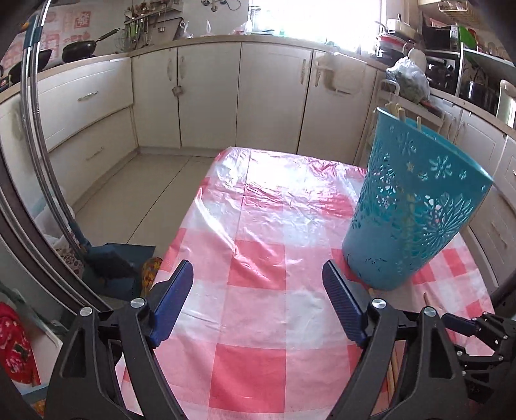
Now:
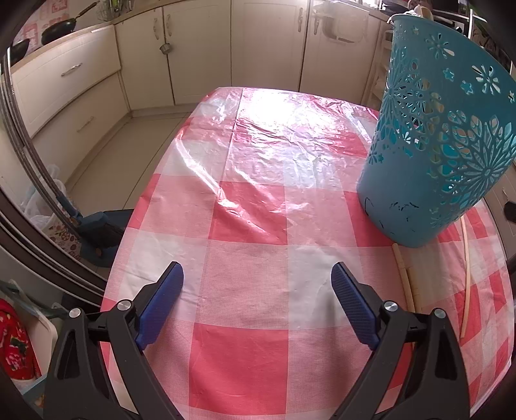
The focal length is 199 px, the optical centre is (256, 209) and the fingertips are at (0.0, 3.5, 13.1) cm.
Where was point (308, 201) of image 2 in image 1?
[302, 257]
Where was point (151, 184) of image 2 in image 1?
[179, 236]
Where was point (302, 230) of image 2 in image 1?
[297, 279]
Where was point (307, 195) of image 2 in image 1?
[302, 253]
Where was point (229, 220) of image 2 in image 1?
[242, 270]
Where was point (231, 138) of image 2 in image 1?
[242, 201]
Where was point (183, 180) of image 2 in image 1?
[205, 235]
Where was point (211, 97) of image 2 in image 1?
[224, 158]
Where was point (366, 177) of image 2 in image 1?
[349, 238]
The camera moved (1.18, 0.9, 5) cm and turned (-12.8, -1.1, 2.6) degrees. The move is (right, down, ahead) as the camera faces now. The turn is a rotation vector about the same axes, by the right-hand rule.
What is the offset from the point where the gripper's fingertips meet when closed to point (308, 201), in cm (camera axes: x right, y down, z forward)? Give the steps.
Match in image 1: (302, 257)
Lens distortion: small
Corrected for the turn = (302, 257) rotated by (12.8, 1.1, -2.6) degrees = (306, 210)
Parallax in y = 210 - 201 = 9 px, too small to triangulate
Depth by eye ~ 15.7 cm
Right of the camera = (x - centre x) * depth / focal length = (308 - 256) * 15.7 / 199 = 4.1 cm
Down from the camera = (y - centre y) * depth / focal length = (201 - 209) * 15.7 / 199 = -0.6 cm
From the fingertips = (right, down, depth) - fingertips = (4.1, -0.6, 15.7) - (0.0, 3.5, 13.1) = (4.1, -4.1, 2.6) cm
Is that point where the fingertips would close? no
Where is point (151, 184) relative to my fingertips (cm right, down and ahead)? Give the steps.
Match in image 1: (179, 236)
Lens distortion: too large to triangulate
Depth by eye ~ 15.6 cm
Right of the camera ~ -9.2 cm
Down from the camera ~ -2.2 cm
From the fingertips = (right, down, depth) - fingertips = (-9.2, -2.2, 15.6) - (0.0, 3.5, 13.1) = (-9.2, -5.7, 2.5) cm
Is that point where the fingertips would close? no
